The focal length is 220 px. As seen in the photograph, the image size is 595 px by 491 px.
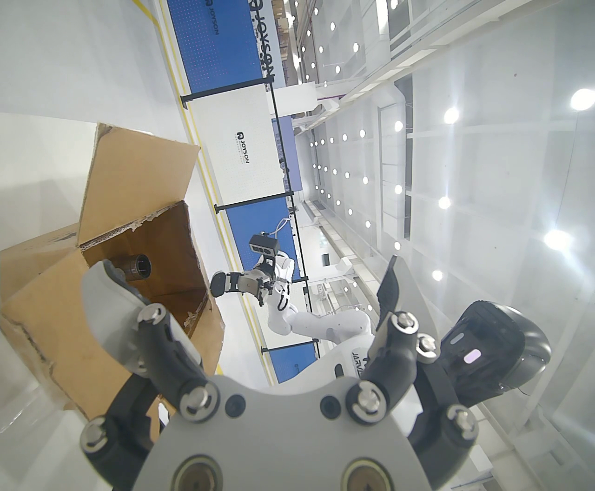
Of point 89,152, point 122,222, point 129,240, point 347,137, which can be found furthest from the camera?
point 347,137

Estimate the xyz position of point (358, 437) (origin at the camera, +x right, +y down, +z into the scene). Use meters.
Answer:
(0.017, 0.045, 0.051)

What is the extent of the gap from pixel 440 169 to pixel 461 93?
4.961 feet

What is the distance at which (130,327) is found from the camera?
0.079m

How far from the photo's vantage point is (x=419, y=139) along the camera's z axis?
206.35 inches

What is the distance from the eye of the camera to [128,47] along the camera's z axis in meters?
1.661

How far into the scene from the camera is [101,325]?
2.99 inches

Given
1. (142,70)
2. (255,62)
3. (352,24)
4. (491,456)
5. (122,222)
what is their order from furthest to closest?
(352,24)
(491,456)
(255,62)
(142,70)
(122,222)

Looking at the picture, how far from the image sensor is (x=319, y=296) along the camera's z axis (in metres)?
7.851

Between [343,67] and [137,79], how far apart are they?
6.791m

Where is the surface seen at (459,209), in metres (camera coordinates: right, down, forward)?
(3.845, -0.866, 4.731)

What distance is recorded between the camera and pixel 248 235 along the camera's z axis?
3.387m

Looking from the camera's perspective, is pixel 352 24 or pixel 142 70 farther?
pixel 352 24

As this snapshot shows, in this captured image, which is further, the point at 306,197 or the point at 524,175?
the point at 306,197

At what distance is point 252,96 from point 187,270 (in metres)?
2.851

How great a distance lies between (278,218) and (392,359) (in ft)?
10.729

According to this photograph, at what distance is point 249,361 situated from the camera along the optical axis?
362.3cm

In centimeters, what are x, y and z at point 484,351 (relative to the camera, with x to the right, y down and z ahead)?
(41.7, 21.3, 43.9)

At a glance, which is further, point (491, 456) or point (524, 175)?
point (491, 456)

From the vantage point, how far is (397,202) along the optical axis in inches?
246.19

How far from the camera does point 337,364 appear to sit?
1.822 feet

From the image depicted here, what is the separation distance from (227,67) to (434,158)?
15.805 feet

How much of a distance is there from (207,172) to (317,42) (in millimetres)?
7462
